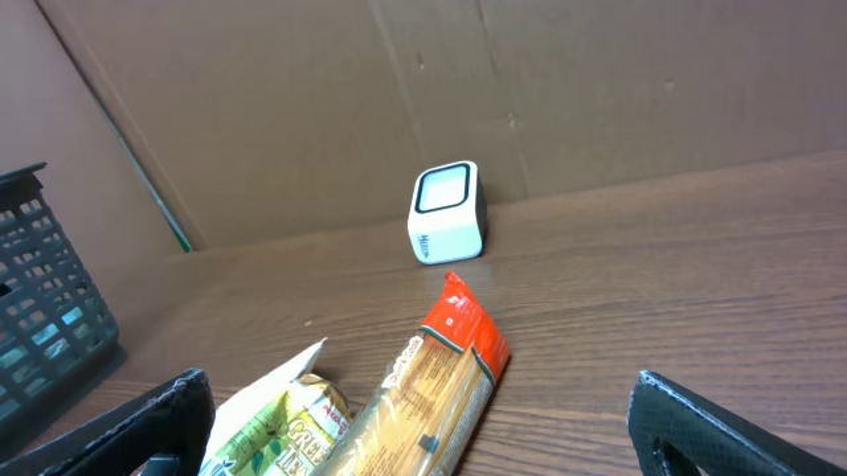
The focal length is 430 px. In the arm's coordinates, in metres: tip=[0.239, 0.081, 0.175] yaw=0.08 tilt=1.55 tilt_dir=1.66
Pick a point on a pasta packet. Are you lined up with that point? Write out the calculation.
Pasta packet: at (410, 431)
Where the gripper would land if it went straight down: below the image
Error right in the image ~ -0.057 m
Error up in the image ~ 0.119 m
Image right, in the arm's axes = (cos(yaw), sin(yaw)) = (cos(0.08), sin(0.08)) = (0.997, 0.080)
Image up, in the arm's axes = (-sin(yaw), cos(yaw)) = (-0.080, 0.997)
Move = error right * image right + error up * image up = -0.057 * (0.997, 0.080) + 0.119 * (-0.080, 0.997) = (-0.066, 0.114) m
Goal = tip + move = (0.239, 0.081) + (-0.066, 0.114) = (0.173, 0.195) m
Distance to move = sqrt((-0.066)**2 + 0.114**2) = 0.132 m
Lined up (within 0.02 m)? 0.132 >= 0.02, so no
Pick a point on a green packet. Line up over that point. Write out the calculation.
Green packet: at (283, 438)
Where the gripper would land if it went straight down: below the image
Error right in the image ~ -0.159 m
Error up in the image ~ 0.145 m
Image right, in the arm's axes = (cos(yaw), sin(yaw)) = (cos(0.08), sin(0.08)) = (0.997, 0.080)
Image up, in the arm's axes = (-sin(yaw), cos(yaw)) = (-0.080, 0.997)
Move = error right * image right + error up * image up = -0.159 * (0.997, 0.080) + 0.145 * (-0.080, 0.997) = (-0.170, 0.132) m
Goal = tip + move = (0.239, 0.081) + (-0.170, 0.132) = (0.069, 0.213) m
Distance to move = sqrt((-0.170)**2 + 0.132**2) = 0.215 m
Lined up before moving (within 0.02 m)? 0.215 >= 0.02, so no
